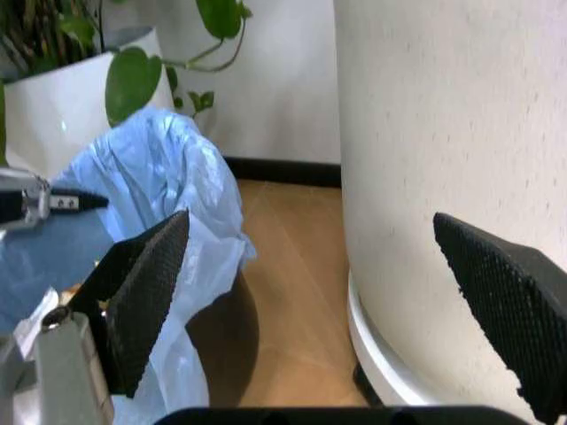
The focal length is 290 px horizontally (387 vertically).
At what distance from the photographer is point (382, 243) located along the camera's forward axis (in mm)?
303

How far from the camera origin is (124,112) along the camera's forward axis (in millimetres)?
358

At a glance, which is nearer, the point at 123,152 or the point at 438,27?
the point at 438,27

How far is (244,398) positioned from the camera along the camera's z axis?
488 millimetres

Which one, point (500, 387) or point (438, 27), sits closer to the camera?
point (438, 27)

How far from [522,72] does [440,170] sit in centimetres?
6.8

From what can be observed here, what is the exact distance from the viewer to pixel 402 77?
8.72 inches

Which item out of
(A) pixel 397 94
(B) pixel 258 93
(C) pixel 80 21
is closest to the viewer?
(A) pixel 397 94

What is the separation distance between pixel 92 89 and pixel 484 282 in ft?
1.77

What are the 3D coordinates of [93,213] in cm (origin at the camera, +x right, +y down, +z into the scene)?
(-23.8, 0.0, 35.9)

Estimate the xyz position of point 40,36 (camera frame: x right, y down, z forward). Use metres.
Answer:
(-0.418, -0.230, 0.491)

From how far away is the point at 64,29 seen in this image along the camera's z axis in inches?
17.59

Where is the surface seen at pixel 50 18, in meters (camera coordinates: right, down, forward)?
(-0.397, -0.252, 0.486)

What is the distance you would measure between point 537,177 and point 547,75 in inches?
1.87

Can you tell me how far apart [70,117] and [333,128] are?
581 mm

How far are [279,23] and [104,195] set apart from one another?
54.1cm

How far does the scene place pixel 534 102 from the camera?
16.5cm

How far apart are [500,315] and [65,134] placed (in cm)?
56.2

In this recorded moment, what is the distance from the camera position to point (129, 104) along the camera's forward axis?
360 millimetres

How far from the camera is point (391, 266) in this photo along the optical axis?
0.30 metres

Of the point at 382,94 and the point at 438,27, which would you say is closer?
the point at 438,27

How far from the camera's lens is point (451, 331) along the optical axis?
10.51 inches

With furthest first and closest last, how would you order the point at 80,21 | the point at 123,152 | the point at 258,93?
the point at 258,93, the point at 80,21, the point at 123,152
